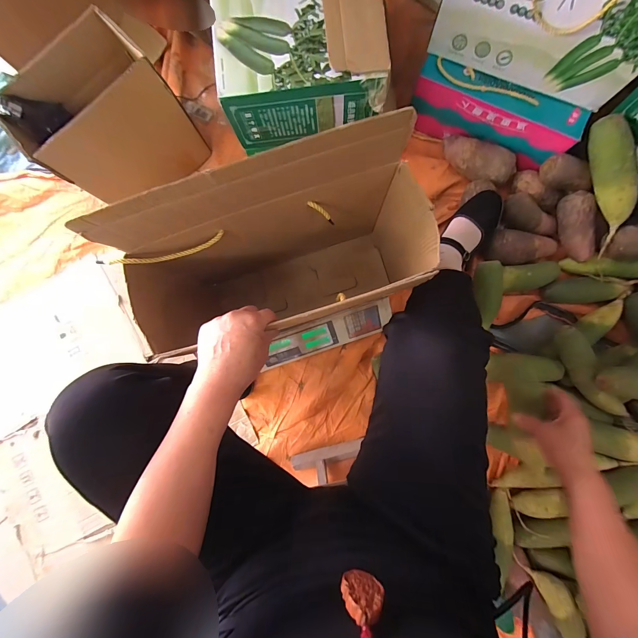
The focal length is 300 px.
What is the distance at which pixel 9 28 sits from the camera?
2.210 feet

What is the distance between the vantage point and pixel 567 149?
598mm

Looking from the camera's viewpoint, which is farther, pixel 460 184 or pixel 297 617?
pixel 460 184

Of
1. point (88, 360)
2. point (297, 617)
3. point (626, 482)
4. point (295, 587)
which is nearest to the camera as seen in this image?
point (297, 617)

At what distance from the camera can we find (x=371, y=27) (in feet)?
1.494

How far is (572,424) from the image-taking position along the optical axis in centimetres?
42.7

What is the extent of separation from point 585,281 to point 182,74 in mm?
1076

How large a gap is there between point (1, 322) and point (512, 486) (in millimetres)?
1327

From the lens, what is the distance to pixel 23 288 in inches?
30.63

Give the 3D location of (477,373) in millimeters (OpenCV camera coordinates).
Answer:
(173, 59, 326)

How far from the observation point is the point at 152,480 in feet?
0.883

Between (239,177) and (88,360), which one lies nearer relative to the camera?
(239,177)

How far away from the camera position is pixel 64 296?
773 mm

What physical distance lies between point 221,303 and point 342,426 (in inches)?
15.37

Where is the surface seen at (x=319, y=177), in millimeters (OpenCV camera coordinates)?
(1, -168, 355)

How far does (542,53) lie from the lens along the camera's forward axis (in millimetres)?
526

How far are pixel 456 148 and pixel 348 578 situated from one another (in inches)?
30.80

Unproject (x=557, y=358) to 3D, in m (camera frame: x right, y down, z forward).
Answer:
(0.510, 0.084, 0.640)

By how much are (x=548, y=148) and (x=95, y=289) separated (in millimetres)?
1107

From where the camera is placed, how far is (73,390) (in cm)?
30.4

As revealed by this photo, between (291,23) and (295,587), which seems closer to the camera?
(295,587)

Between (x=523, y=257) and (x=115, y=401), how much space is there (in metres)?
0.772

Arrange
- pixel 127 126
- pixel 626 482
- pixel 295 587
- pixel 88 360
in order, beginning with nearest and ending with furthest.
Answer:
pixel 295 587 → pixel 127 126 → pixel 626 482 → pixel 88 360
